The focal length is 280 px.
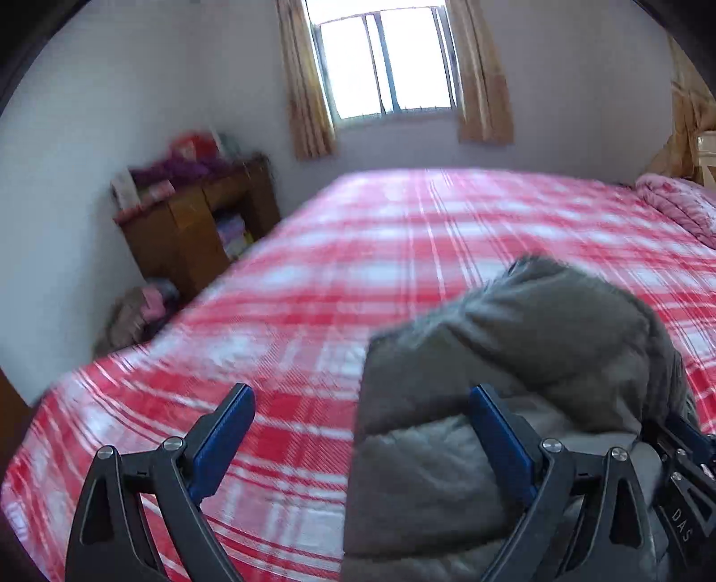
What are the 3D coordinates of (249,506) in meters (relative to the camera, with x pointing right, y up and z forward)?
(-0.084, -0.151, 0.158)

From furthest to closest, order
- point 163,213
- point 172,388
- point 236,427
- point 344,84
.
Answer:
1. point 344,84
2. point 163,213
3. point 172,388
4. point 236,427

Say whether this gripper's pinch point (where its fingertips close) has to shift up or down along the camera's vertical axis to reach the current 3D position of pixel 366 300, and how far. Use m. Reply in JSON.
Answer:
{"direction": "up", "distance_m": 0.044}

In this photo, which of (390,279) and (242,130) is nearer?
(390,279)

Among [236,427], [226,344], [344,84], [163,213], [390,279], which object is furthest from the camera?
[344,84]

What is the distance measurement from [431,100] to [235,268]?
6.348 ft

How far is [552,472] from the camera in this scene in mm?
52

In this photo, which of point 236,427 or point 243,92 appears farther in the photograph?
point 243,92

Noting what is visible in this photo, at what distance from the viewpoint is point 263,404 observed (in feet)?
0.780

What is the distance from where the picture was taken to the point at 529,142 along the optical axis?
56.68 inches

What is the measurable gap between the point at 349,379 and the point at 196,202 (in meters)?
1.554

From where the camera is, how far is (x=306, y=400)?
24.0 cm

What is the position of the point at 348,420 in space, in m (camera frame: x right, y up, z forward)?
(-0.010, -0.095, 0.220)

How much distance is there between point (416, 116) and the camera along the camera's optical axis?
1586 mm

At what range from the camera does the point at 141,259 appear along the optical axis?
1.353 m

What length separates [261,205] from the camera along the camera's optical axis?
6.399 feet

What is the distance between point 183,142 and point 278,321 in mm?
2094

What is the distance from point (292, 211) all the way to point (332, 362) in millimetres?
2203

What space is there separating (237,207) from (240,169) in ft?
0.997

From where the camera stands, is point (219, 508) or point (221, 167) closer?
point (219, 508)

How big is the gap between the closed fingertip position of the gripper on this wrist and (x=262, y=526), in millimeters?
145

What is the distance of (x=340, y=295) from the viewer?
36.4 cm

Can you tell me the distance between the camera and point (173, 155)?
1.320m

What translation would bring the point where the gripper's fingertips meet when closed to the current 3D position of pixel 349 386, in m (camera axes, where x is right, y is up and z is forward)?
(-0.010, -0.038, 0.118)

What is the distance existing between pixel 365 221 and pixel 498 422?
571 millimetres

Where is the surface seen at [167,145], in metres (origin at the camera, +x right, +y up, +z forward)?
(-1.508, 1.269, 1.471)

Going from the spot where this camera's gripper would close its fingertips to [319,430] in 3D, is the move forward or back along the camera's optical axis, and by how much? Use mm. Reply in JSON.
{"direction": "forward", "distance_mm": 83}
